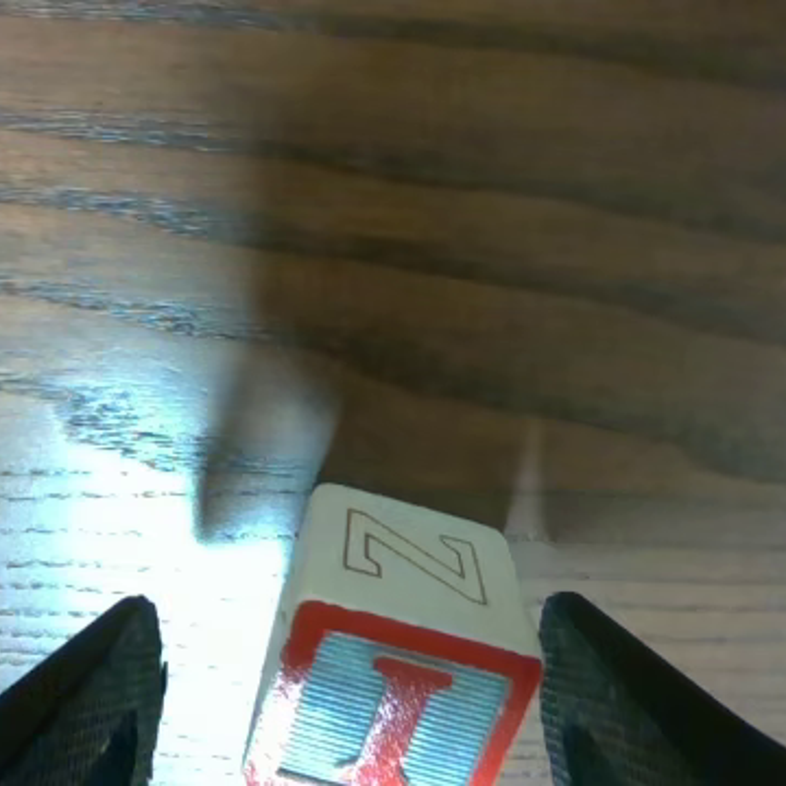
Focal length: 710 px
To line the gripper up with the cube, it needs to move 0.7 centimetres to the right.
